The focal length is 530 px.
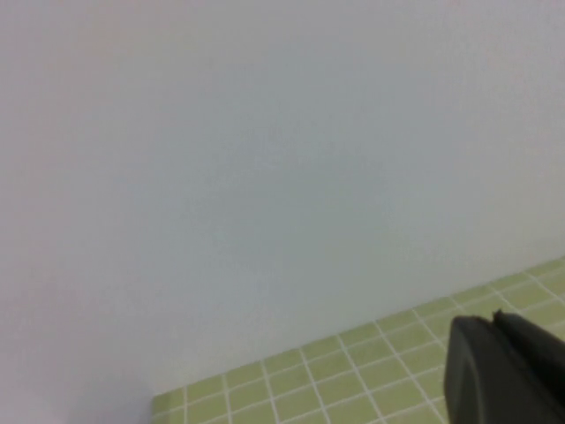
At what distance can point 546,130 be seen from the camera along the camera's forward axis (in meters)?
0.581

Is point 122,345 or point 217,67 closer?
point 217,67

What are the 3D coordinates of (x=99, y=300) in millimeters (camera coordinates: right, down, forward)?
(-184, 83, 550)

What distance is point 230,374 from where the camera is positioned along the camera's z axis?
0.611 metres

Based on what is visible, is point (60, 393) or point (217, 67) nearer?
point (217, 67)

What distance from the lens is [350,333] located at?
2.031 feet

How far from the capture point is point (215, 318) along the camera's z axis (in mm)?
585

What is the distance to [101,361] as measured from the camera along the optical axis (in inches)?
22.80

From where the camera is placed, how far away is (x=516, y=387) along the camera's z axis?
0.081 metres

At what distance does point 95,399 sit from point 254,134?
0.344 m

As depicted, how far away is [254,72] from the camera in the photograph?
48.8cm

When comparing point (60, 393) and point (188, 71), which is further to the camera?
point (60, 393)

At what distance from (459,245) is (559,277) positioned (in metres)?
0.116

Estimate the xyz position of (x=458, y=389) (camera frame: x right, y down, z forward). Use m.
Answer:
(0.034, 0.033, 0.103)

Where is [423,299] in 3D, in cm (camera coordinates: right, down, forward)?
(17.0, 9.5, 63.0)

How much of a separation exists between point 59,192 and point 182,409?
26.5 centimetres

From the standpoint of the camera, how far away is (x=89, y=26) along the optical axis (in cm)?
44.2

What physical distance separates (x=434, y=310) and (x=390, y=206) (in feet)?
0.455

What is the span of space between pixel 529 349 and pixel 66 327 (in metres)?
0.538

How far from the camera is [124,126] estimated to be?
1.588 feet

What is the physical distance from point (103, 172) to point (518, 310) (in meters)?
0.451
